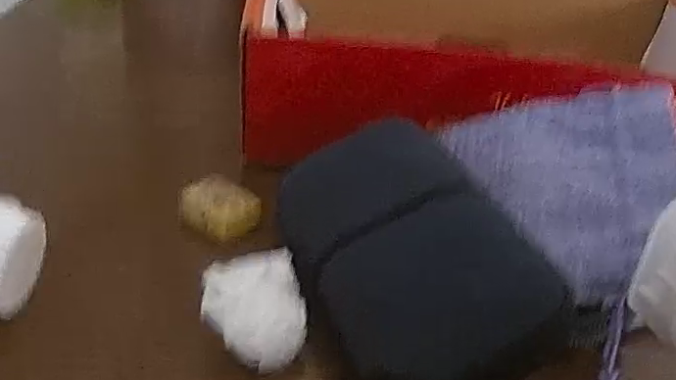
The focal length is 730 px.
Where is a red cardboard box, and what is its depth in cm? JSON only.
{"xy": [424, 81], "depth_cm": 33.2}
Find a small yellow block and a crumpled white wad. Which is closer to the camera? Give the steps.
Small yellow block: at (220, 207), depth ≈ 31.0 cm
Crumpled white wad: at (255, 305), depth ≈ 24.3 cm
Depths: 24.3 < 31.0
Closer: crumpled white wad
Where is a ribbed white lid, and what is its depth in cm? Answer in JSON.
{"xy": [0, 256], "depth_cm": 23.6}
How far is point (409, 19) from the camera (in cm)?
53.7
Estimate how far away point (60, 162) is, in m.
0.361
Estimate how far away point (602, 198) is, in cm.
25.9
